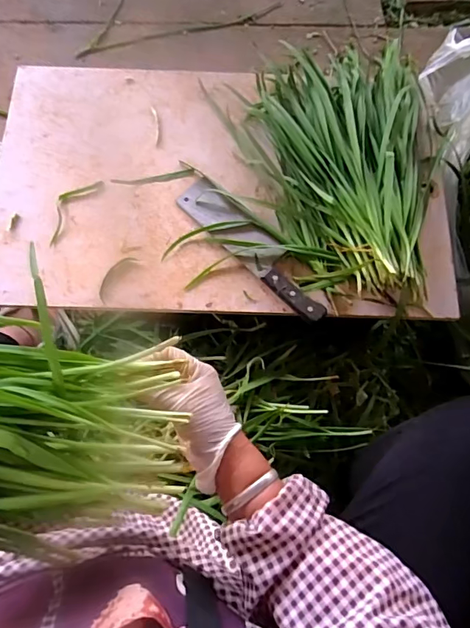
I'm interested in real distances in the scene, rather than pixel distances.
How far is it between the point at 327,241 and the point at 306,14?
3.095 feet

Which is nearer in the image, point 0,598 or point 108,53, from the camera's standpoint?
point 0,598

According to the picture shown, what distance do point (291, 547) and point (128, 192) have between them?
520 millimetres

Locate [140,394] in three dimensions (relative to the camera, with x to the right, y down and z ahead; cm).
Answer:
(-8.3, 7.1, 39.1)

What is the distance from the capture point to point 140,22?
1.208 m

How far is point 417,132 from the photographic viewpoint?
2.313 feet

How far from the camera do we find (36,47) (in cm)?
117.5

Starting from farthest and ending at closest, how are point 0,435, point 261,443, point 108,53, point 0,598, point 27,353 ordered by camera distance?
point 108,53 → point 261,443 → point 0,598 → point 27,353 → point 0,435

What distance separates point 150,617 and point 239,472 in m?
0.136

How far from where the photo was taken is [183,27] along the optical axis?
3.968 feet

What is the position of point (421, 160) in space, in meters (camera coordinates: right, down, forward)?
(0.288, -0.237, 0.689)

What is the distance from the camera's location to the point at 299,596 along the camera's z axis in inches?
13.87

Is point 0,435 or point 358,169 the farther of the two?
point 358,169

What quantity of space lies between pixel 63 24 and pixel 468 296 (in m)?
1.215

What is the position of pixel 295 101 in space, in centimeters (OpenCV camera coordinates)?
(9.5, -33.4, 70.4)

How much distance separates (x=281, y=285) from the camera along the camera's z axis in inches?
24.10

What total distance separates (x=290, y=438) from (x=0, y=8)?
1347 mm

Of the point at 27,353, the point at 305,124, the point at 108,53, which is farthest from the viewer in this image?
the point at 108,53

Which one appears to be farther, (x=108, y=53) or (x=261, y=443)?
(x=108, y=53)

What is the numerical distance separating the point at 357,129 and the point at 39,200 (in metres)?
0.484

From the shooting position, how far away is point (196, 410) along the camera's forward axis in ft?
1.345

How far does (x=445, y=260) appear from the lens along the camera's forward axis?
2.158 feet

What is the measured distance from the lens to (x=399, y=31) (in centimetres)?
125.4
